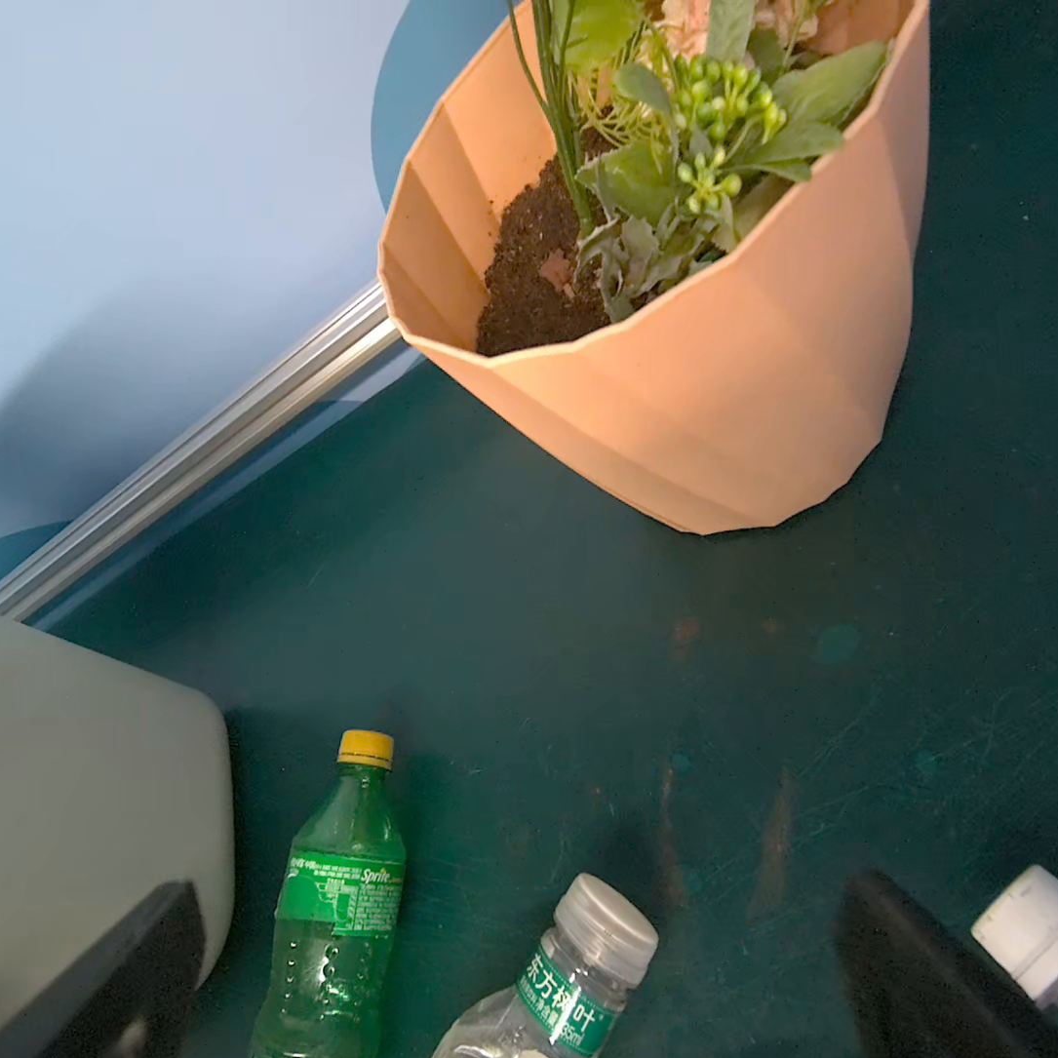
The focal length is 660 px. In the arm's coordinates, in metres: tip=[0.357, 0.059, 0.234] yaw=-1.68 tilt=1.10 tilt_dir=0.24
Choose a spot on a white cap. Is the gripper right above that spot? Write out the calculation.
White cap: at (1038, 928)
Where the gripper would land: (803, 928)
Offset right in the picture ≈ 0.073 m
Offset up in the picture ≈ -0.002 m
Picture right, in the arm's axes = (cos(yaw), sin(yaw)) = (cos(-1.68), sin(-1.68)) = (-0.109, -0.994)
Picture up, in the arm's axes = (-sin(yaw), cos(yaw)) = (0.994, -0.109)
Move = offset right × picture right + offset up × picture up = 0.073 × (-0.109, -0.994) + (-0.002) × (0.994, -0.109) = (-0.010, -0.072) m
Target = tip + move = (0.357, 0.059) + (-0.010, -0.072) = (0.347, -0.013) m
Length of the move = √((-0.010)² + (-0.072)²) = 0.073 m
Lined up (within 0.02 m)? 0.073 ≥ 0.02, so no
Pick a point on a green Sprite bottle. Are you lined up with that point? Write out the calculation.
Green Sprite bottle: at (335, 912)
Where the gripper would land: (803, 928)
Offset right in the picture ≈ -0.206 m
Offset up in the picture ≈ 0.009 m
Picture right, in the arm's axes = (cos(yaw), sin(yaw)) = (cos(-1.68), sin(-1.68)) = (-0.109, -0.994)
Picture up, in the arm's axes = (-sin(yaw), cos(yaw)) = (0.994, -0.109)
Move = offset right × picture right + offset up × picture up = -0.206 × (-0.109, -0.994) + 0.009 × (0.994, -0.109) = (0.031, 0.204) m
Target = tip + move = (0.357, 0.059) + (0.031, 0.204) = (0.388, 0.263) m
Length of the move = √(0.031² + 0.204²) = 0.206 m
Lined up (within 0.02 m)? 0.206 ≥ 0.02, so no
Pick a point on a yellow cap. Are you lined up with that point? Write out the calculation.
Yellow cap: at (362, 745)
Where the gripper would land: (803, 928)
Offset right in the picture ≈ -0.207 m
Offset up in the picture ≈ 0.086 m
Picture right, in the arm's axes = (cos(yaw), sin(yaw)) = (cos(-1.68), sin(-1.68)) = (-0.109, -0.994)
Picture up, in the arm's axes = (-sin(yaw), cos(yaw)) = (0.994, -0.109)
Move = offset right × picture right + offset up × picture up = -0.207 × (-0.109, -0.994) + 0.086 × (0.994, -0.109) = (0.108, 0.196) m
Target = tip + move = (0.357, 0.059) + (0.108, 0.196) = (0.465, 0.255) m
Length of the move = √(0.108² + 0.196²) = 0.224 m
Lined up (within 0.02 m)? 0.224 ≥ 0.02, so no
